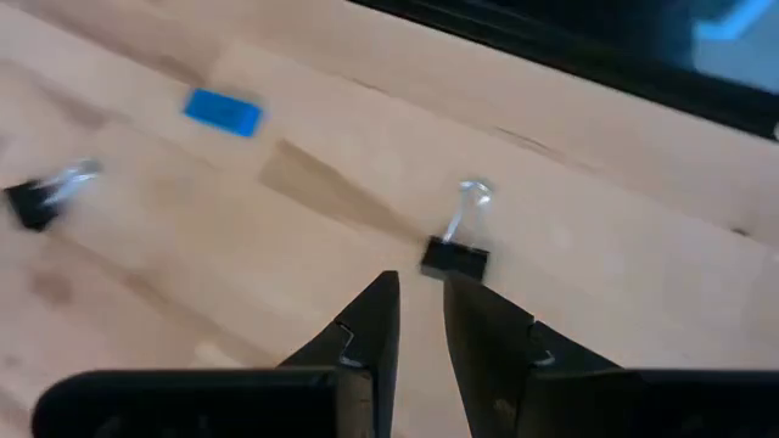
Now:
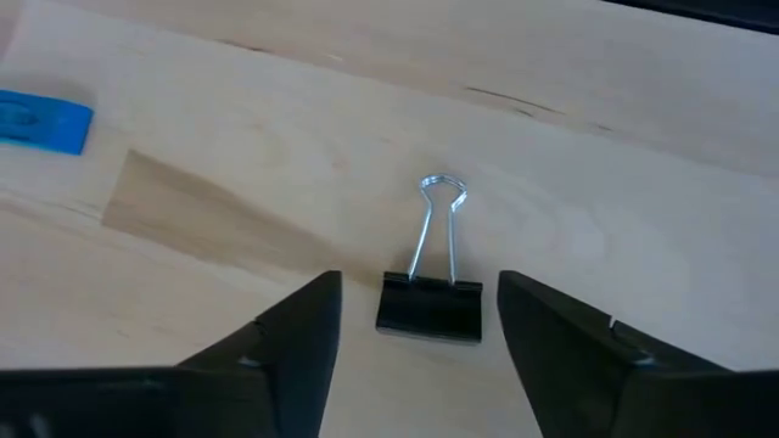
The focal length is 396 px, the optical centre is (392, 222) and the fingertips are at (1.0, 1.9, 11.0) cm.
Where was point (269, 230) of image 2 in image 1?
[362, 200]
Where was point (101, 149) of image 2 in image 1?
[264, 136]
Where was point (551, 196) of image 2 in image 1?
[545, 205]
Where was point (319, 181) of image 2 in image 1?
[397, 174]
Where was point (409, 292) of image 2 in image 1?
[443, 250]
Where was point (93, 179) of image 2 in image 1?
[255, 154]
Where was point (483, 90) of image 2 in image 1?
[508, 131]
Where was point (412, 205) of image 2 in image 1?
[453, 197]
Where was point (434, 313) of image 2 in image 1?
[456, 263]
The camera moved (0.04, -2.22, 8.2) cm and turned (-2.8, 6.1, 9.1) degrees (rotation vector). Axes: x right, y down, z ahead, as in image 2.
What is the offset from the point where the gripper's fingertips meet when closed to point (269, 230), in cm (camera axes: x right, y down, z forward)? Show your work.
In image 1: (362, 200)
Lens distortion: small
With the camera's turn undone = (362, 200) rotated by (2.8, -6.1, -9.1) degrees = (314, 189)
Parallax in x = 314 - 269 = 45 px
Pixels from centre = 314 - 392 = -78 px
Depth = (focal length * move right - pixels from centre * move ahead) / parallax = (396 * 0.04 - (-78) * 8.2) / 45 = (15.84 - (-639.6)) / 45 = 655.44 / 45 = 14.6 cm
Right of the camera = (x - centre x) * depth / focal length = (269 - 392) * 14.6 / 396 = -4.5 cm
Down from the camera = (y - centre y) * depth / focal length = (230 - 222) * 14.6 / 396 = 0.3 cm
Offset = (right, down, depth) - fingertips = (-4.5, 0.3, 14.6) - (1.0, 1.9, 11.0) = (-5.5, -1.6, 3.6) cm
Between the fingers? no
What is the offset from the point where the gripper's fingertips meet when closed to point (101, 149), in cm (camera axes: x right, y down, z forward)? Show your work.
In image 1: (264, 136)
Lens distortion: small
With the camera's turn undone = (264, 136) rotated by (2.8, -6.1, -9.1) degrees = (200, 137)
Parallax in x = 200 - 101 = 99 px
Pixels from centre = 200 - 392 = -192 px
Depth = (focal length * move right - pixels from centre * move ahead) / parallax = (396 * 0.04 - (-192) * 8.2) / 99 = (15.84 - (-1574.4)) / 99 = 1590.24 / 99 = 16.1 cm
Right of the camera ~ -12.0 cm
Down from the camera ~ -3.0 cm
Offset = (right, down, depth) - fingertips = (-12.0, -3.0, 16.1) - (1.0, 1.9, 11.0) = (-13.0, -4.9, 5.1) cm
Between the fingers? no
